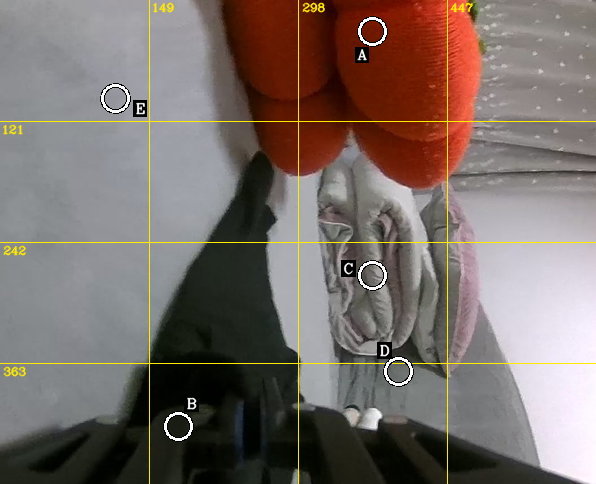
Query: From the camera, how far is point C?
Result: 1150 millimeters
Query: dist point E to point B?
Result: 126 millimeters
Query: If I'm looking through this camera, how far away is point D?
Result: 1306 millimeters
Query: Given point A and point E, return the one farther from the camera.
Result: point A
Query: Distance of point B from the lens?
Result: 86 millimeters
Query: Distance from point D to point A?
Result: 1205 millimeters
